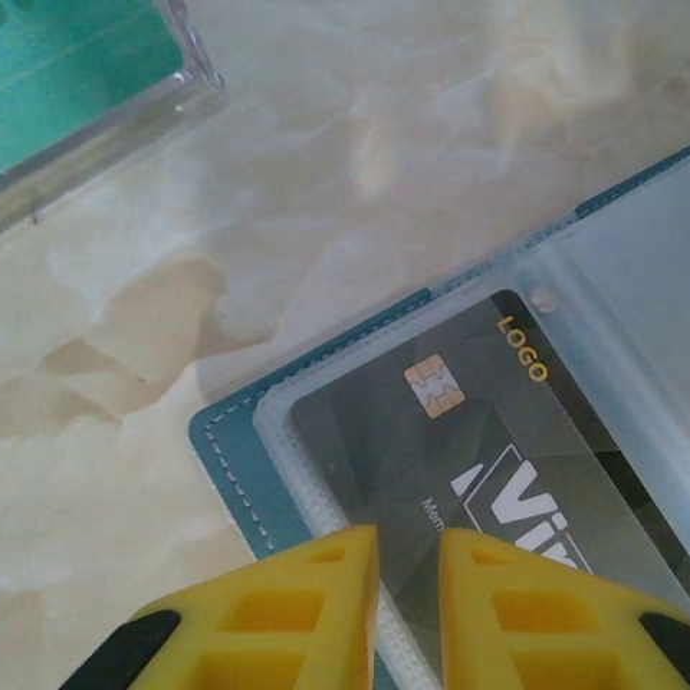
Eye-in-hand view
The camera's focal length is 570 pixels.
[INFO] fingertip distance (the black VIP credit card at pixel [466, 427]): 1.1 inches.
